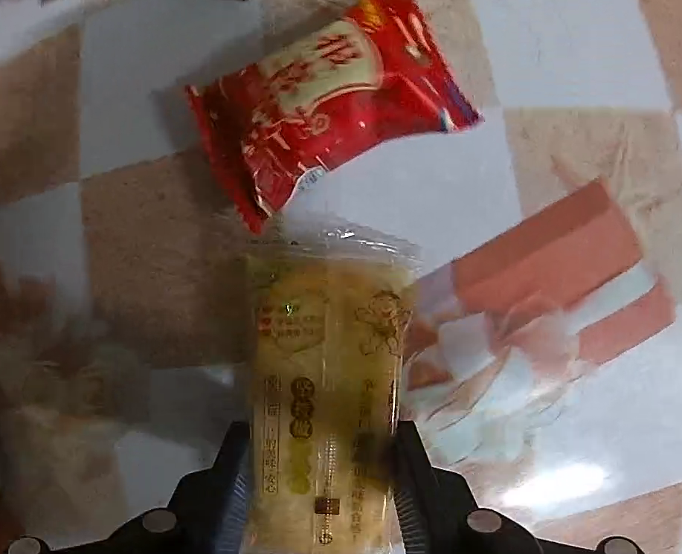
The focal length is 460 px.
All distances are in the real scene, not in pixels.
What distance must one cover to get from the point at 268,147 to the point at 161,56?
57 mm

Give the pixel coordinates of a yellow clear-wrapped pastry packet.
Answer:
[329,389]

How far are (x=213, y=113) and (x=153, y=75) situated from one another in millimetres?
35

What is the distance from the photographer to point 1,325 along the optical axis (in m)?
0.135

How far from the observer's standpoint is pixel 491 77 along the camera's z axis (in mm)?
121

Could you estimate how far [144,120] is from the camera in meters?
0.129

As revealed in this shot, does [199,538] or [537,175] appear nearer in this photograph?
[199,538]

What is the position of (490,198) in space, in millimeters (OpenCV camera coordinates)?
(41, -22, 122)

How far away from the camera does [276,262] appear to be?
11.4 cm

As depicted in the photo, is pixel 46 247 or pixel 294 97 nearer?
pixel 294 97

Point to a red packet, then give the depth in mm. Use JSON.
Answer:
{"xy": [325, 105], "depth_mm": 109}

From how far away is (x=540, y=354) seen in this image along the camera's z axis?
4.70 inches

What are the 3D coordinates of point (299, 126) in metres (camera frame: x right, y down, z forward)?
(-0.010, -0.038, 0.110)

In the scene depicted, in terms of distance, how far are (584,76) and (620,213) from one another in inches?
1.71

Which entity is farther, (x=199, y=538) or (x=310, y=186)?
(x=310, y=186)

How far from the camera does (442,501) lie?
0.270ft

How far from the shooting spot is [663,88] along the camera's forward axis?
0.115m

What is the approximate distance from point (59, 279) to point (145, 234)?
0.037 metres

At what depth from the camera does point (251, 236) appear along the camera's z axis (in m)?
0.126
